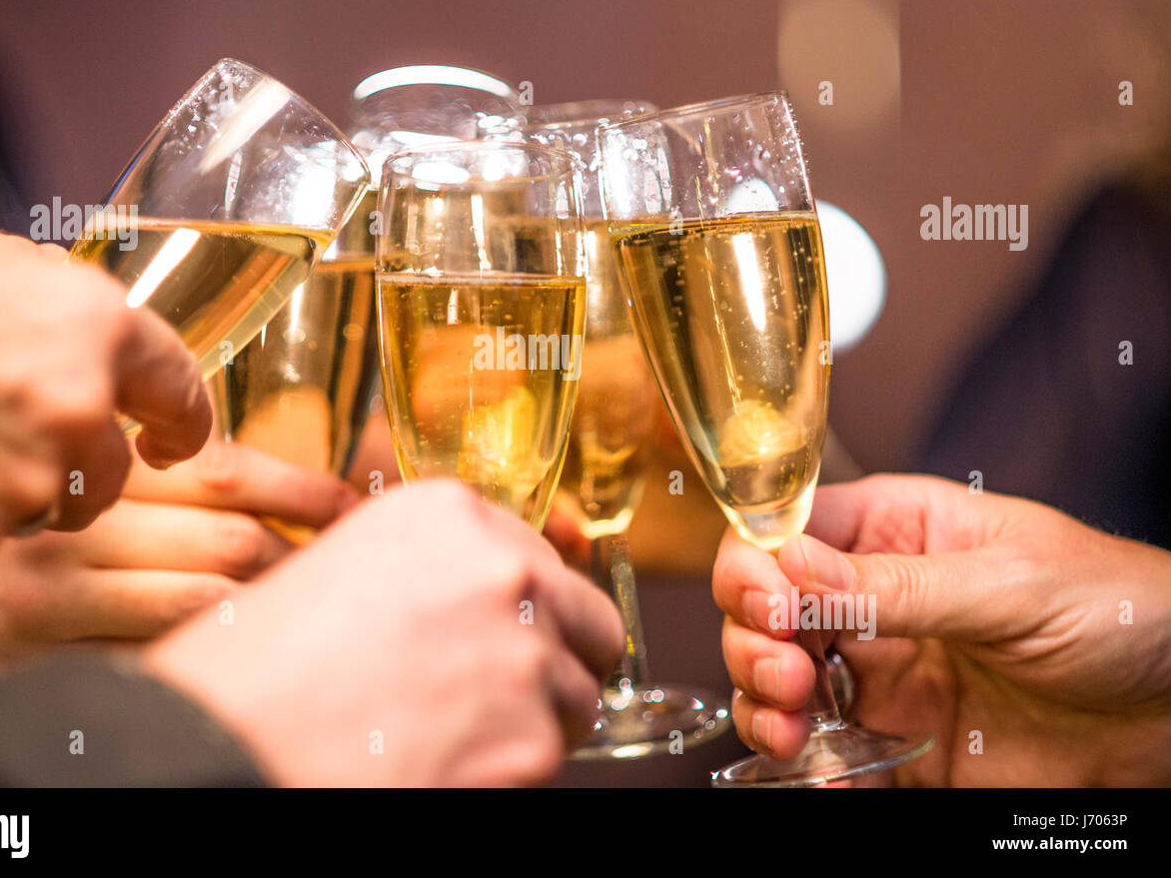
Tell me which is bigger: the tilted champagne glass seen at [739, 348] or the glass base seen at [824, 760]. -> the tilted champagne glass
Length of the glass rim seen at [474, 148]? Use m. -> approx. 0.048 m
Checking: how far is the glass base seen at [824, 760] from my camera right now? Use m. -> approx. 0.402 m
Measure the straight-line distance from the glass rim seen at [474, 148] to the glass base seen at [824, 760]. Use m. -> approx. 0.192 m
